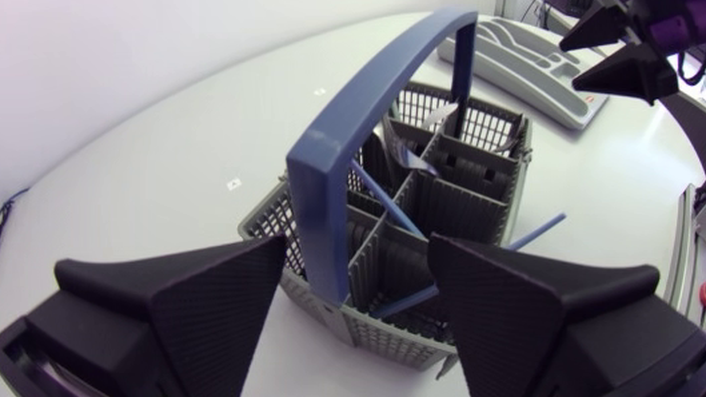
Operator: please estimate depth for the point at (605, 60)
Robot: About 16.9 cm.
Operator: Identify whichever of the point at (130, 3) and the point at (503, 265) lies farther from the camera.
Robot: The point at (130, 3).
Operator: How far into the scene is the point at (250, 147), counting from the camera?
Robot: About 41.7 cm.
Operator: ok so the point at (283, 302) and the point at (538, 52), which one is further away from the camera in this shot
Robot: The point at (538, 52).
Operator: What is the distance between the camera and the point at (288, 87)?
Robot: About 52.4 cm.
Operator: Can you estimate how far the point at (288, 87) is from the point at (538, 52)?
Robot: About 60.1 cm.
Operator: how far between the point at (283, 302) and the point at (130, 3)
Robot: About 61.8 cm.
